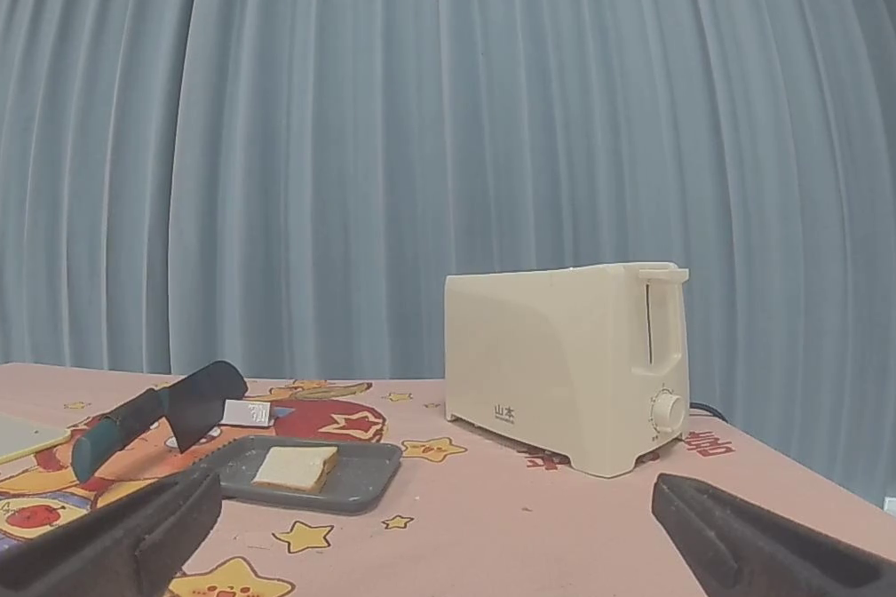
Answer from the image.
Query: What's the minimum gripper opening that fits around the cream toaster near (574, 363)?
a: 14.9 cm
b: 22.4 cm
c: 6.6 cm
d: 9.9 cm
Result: a
